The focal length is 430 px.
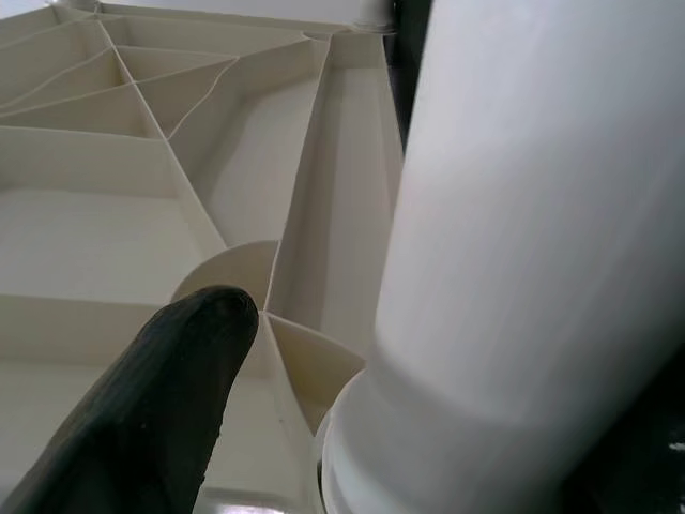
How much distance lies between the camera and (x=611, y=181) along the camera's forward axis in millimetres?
63

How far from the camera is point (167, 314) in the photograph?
0.261 ft

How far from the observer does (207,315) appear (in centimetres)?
8.0

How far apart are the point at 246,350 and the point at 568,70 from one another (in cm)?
7.6

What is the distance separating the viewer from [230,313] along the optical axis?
0.09 metres

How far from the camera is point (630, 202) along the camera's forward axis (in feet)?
0.21

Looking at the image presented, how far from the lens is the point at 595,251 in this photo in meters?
0.07

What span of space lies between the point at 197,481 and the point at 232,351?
0.90 inches

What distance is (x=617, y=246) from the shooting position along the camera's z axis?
6.8cm

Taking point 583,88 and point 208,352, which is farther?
point 208,352

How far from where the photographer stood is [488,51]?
0.06 meters

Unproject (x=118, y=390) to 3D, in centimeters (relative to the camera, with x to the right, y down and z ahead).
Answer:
(-3.1, 2.0, 6.1)

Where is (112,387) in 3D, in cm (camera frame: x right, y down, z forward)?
(-3.2, 2.0, 6.1)

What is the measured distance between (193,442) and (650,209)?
0.08m

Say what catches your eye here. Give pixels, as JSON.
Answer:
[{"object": "thick leg", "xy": [534, 213]}]
